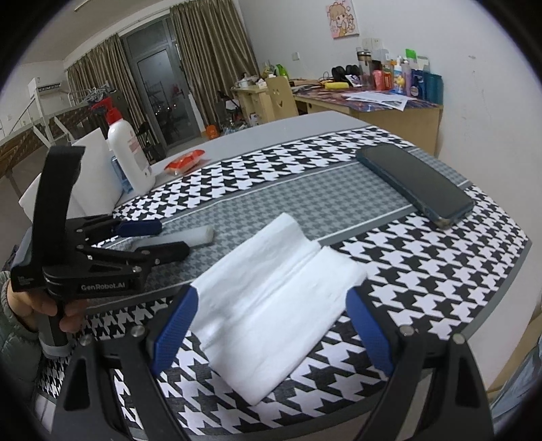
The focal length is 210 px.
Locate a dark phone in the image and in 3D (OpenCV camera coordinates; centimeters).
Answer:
(413,180), at (15.7, -5.6, 18.5)

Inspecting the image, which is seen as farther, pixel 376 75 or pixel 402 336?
pixel 376 75

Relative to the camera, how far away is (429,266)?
128 millimetres

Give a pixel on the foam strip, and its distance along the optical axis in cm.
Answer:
(200, 236), 18.9 cm

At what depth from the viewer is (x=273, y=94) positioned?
0.998 meters

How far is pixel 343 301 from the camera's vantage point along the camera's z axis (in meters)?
0.122

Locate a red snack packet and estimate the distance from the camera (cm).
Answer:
(185, 161), 32.5 cm

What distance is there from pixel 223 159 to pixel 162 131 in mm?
3848

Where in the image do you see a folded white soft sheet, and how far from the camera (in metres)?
(271, 305), 0.130 metres

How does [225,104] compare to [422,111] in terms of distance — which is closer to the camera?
[422,111]

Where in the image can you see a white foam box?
(91, 176)

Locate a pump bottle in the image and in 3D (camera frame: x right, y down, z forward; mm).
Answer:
(127,159), at (-242, -120, 273)

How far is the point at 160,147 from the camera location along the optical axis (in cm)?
292.5

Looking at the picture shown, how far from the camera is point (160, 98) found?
109.15 inches

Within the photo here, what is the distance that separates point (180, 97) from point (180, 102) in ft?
0.330

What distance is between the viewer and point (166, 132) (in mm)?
3219

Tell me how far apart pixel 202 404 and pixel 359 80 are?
1.293 meters

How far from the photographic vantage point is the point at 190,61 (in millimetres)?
2381

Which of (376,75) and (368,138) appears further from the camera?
(376,75)

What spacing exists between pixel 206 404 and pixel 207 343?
0.145 feet

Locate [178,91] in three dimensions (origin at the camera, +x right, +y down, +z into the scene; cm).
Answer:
(-165.2, -247.6, 279.7)

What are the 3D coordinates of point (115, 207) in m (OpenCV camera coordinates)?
(-0.312, -0.047, 0.328)

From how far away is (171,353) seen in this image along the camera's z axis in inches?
2.85
